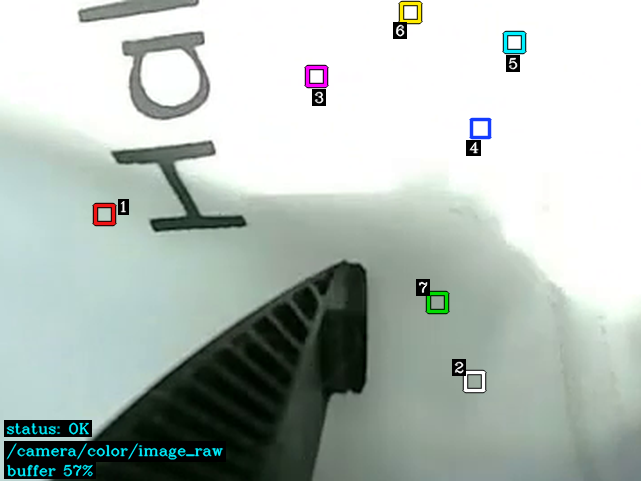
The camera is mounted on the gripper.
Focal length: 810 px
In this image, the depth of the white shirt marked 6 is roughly 14.6 cm.
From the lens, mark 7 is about 14.5 cm away.
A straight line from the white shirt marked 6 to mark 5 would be 2.0 cm long.
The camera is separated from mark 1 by 15.4 cm.
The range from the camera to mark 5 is 14.3 cm.
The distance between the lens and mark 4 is 14.7 cm.
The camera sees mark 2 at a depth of 14.5 cm.
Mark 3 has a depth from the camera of 15.1 cm.
